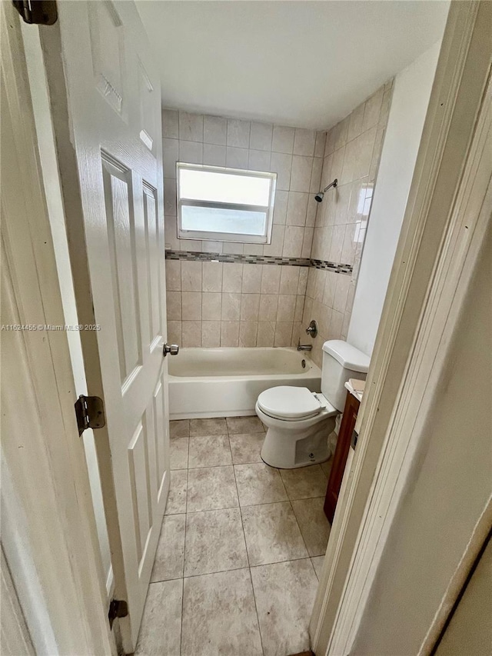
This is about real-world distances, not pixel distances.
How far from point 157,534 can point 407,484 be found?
3.85 feet

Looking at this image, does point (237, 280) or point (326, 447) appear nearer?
point (326, 447)

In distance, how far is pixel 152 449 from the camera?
1086 millimetres

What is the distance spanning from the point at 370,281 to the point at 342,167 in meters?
1.01

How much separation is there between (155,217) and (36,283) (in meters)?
0.70

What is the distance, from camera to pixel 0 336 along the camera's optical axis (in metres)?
0.37

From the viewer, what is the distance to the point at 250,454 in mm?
1848

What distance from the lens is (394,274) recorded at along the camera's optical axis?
23.1 inches

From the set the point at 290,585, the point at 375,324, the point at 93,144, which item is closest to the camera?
the point at 93,144

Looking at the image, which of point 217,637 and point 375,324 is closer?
point 217,637

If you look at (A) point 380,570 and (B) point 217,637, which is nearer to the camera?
(A) point 380,570

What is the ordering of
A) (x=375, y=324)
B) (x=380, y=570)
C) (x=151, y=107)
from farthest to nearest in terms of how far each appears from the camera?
(x=375, y=324) → (x=151, y=107) → (x=380, y=570)

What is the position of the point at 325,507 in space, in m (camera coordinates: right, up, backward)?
(0.43, -0.98, -1.45)

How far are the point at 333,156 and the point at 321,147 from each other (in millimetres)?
232

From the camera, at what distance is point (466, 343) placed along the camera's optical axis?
489mm

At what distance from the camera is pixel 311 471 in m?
1.76

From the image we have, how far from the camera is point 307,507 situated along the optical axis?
1501 millimetres

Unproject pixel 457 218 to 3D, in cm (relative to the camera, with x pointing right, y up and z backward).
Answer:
(37, 19, -47)

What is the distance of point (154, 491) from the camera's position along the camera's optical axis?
3.82 ft

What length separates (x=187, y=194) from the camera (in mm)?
2326

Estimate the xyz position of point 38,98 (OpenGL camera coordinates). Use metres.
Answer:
(-0.34, 0.37, -0.43)

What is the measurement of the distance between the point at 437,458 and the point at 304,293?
7.30 feet

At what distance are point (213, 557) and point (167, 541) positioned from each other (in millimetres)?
238
